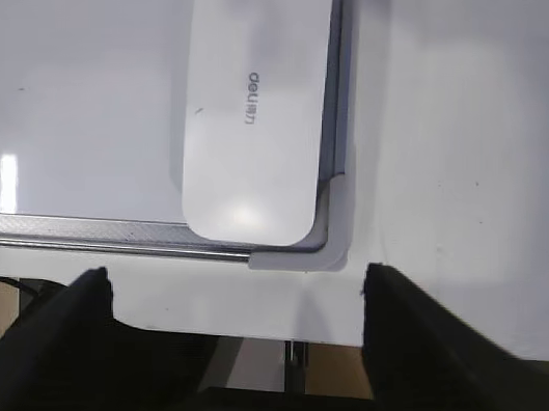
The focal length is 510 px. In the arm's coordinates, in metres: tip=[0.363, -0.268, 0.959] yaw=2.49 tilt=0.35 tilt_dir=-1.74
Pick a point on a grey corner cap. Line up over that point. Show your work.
Grey corner cap: at (321, 255)
Spot straight below the gripper: (271, 221)
Gap right in the picture ≈ 0.022 m
Gap up in the picture ≈ -0.019 m
Picture right, in the arm's axes = (cos(yaw), sin(yaw)) = (cos(2.49), sin(2.49)) = (-0.795, 0.606)
Picture up, in the arm's axes = (-sin(yaw), cos(yaw)) = (-0.606, -0.795)
Move = gap right × picture right + gap up × picture up = 0.022 × (-0.795, 0.606) + (-0.019) × (-0.606, -0.795) = (-0.006, 0.028) m
Target = tip + move = (0.363, -0.268) + (-0.006, 0.028) = (0.357, -0.240) m
Length of the move = √((-0.006)² + 0.028²) = 0.029 m
Lined up before the move (within 0.02 m)? 0.029 ≥ 0.02, so no
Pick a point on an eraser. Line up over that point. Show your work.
Eraser: at (257, 102)
Spot straight below the gripper: (271, 221)
Gap right in the picture ≈ -0.006 m
Gap up in the picture ≈ 0.053 m
Picture right, in the arm's axes = (cos(yaw), sin(yaw)) = (cos(2.49), sin(2.49)) = (-0.795, 0.606)
Picture up, in the arm's axes = (-sin(yaw), cos(yaw)) = (-0.606, -0.795)
Move = gap right × picture right + gap up × picture up = -0.006 × (-0.795, 0.606) + 0.053 × (-0.606, -0.795) = (-0.027, -0.046) m
Target = tip + move = (0.363, -0.268) + (-0.027, -0.046) = (0.336, -0.314) m
Length of the move = √((-0.027)² + (-0.046)²) = 0.053 m
Lined up before the move (within 0.02 m)? 0.053 ≥ 0.02, so no
